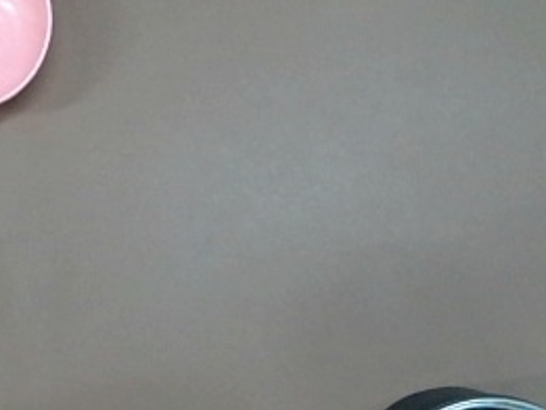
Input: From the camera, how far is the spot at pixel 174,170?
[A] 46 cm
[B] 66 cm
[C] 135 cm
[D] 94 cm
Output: B
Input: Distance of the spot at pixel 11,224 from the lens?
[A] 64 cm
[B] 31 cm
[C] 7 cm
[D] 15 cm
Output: A
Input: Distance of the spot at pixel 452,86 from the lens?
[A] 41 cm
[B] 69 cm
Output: B
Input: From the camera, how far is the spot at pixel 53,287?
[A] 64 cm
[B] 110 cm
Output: A
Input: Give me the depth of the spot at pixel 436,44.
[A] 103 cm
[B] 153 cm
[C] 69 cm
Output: C
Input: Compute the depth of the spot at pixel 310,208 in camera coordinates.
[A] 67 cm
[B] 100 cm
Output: A
